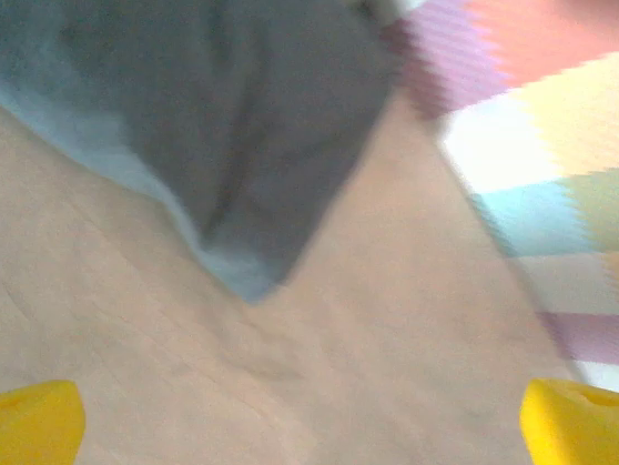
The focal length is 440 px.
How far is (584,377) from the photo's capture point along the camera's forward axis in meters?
0.53

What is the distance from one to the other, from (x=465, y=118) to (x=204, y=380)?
11.27 inches

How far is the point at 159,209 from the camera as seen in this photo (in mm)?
242

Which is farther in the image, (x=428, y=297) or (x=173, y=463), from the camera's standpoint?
(x=428, y=297)

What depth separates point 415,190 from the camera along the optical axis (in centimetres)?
37.2

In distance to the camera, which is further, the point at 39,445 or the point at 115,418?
the point at 115,418

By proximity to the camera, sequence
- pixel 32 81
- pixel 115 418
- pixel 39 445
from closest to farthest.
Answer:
pixel 39 445 < pixel 32 81 < pixel 115 418

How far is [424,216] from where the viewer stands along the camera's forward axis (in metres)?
0.38

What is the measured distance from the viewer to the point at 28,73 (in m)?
0.18

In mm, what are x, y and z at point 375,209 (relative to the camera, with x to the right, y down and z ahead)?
(51, -18, 342)

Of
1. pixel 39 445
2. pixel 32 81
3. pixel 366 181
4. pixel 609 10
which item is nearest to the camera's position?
pixel 39 445

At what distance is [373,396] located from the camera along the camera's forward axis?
32.5 centimetres

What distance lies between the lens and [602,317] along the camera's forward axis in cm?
44.4

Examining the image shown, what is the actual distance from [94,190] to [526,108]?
0.30 meters

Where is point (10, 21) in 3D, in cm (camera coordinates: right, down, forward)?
(-12.1, -8.5, 17.2)

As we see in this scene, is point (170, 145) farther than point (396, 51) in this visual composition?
No

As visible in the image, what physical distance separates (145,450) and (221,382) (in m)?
0.05

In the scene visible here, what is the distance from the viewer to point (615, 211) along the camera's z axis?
352 millimetres

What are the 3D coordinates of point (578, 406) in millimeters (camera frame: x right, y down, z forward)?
(47, 31, 77)

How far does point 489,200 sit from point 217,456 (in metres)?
0.32

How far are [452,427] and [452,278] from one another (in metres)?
0.13

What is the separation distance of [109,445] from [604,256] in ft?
1.35

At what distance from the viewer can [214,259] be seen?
23.0cm
